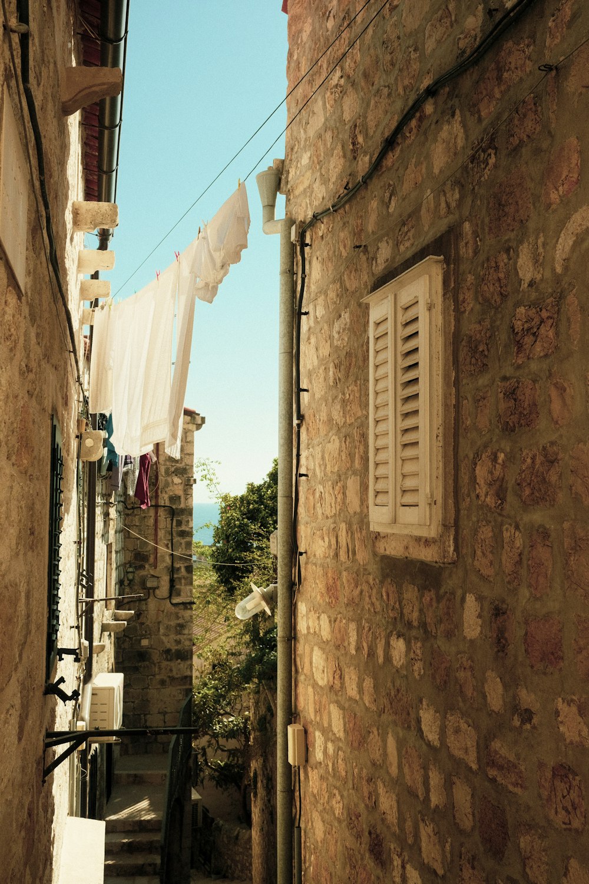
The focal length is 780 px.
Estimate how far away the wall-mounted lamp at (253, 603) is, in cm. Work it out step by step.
Edge pixels: (239, 602), (276, 602)
Actual span ≈ 27.4 cm
Apparent span = 276 - 239 = 37 px
Distance = focal length * actual span / apparent span = 780 * 27.4 / 37 = 577.6 cm
